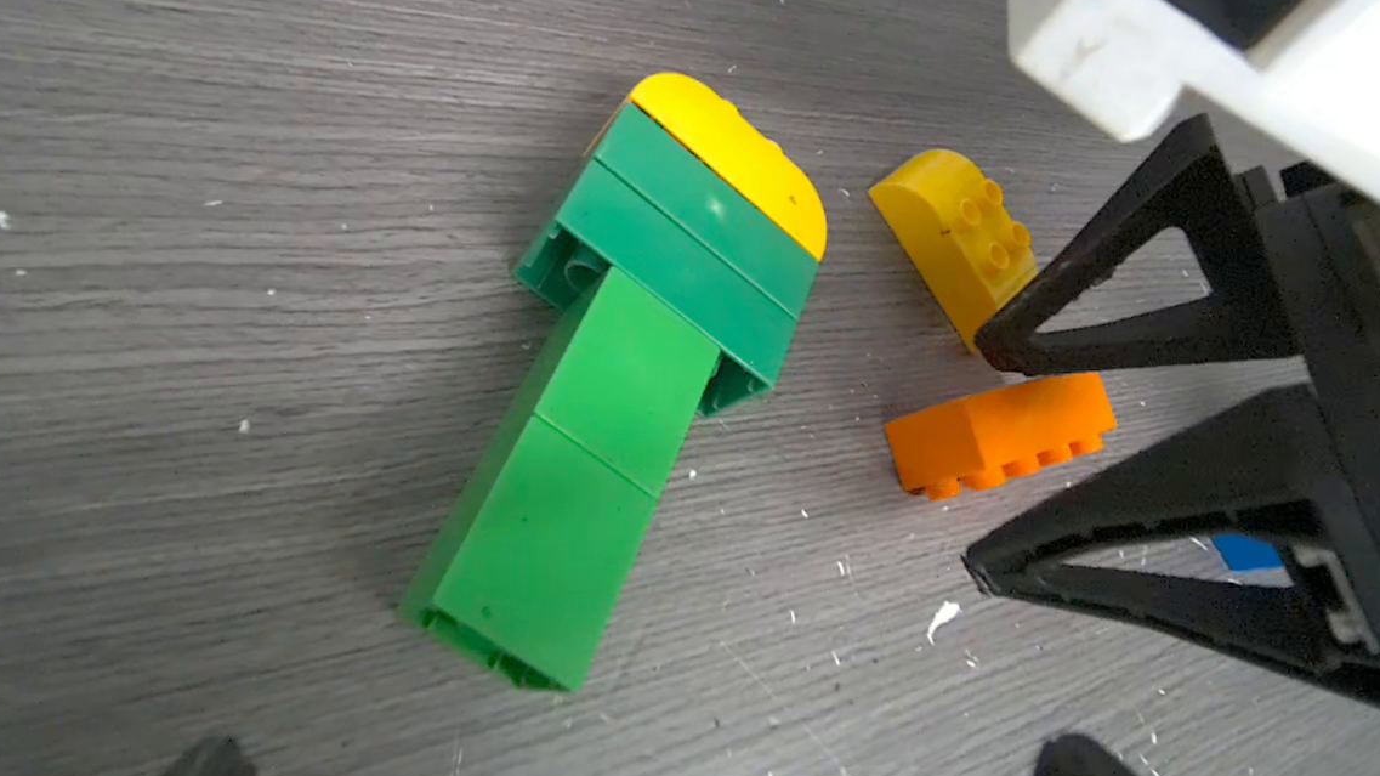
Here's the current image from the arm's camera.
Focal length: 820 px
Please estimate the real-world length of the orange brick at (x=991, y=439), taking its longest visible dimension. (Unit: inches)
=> 2.4
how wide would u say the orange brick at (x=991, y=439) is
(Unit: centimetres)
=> 2.4
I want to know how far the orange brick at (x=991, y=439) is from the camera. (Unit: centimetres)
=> 22.1
